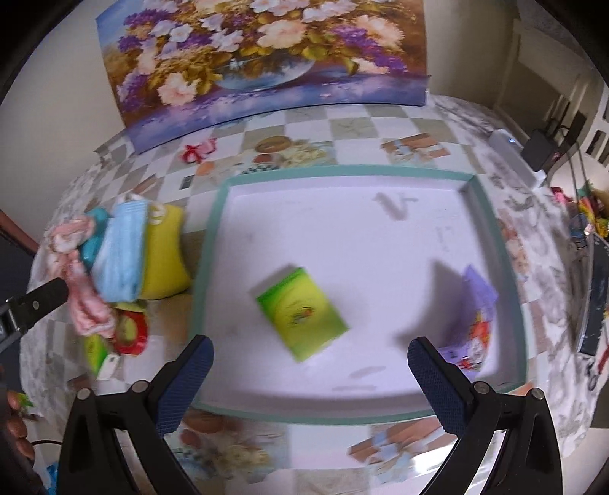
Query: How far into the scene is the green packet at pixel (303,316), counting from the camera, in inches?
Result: 6.8 inches
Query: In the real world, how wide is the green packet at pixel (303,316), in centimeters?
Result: 4.6 centimeters
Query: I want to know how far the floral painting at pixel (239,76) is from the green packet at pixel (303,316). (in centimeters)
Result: 38.8 centimeters
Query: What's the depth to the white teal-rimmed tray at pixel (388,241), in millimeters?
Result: 216 millimeters
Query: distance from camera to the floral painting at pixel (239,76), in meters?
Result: 0.279 meters
